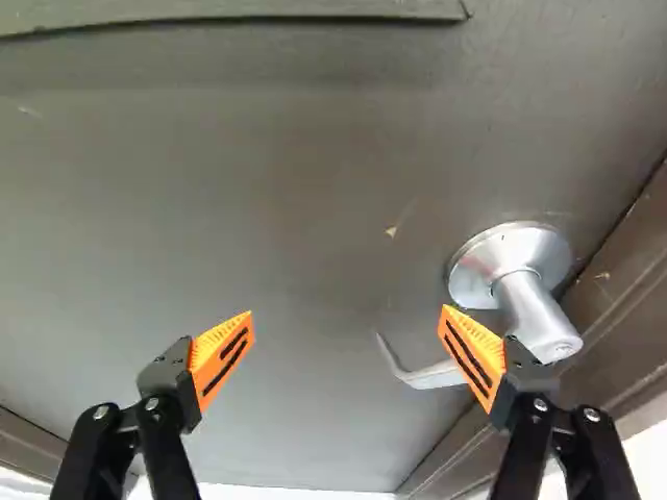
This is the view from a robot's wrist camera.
Give me the depth of the spot at (388, 419). Measure in mm. Just the number.

387

Give me the range from the camera to the spot at (151, 282). Measure in mm. Just the number.

216

From the camera, how far is the spot at (60, 263) in mm? Just the number.

205

How far from the camera would you say the spot at (213, 443) is in mm? Just the number.

490

Tell me how far into the scene the spot at (394, 53) sits, measured from the camera. Measure in mm. Just the number.

116

the camera and the spot at (424, 243) less than 100 millimetres apart? Yes or no?

No.

What is the distance between the camera and the spot at (391, 302) in mm? Just the number.

222

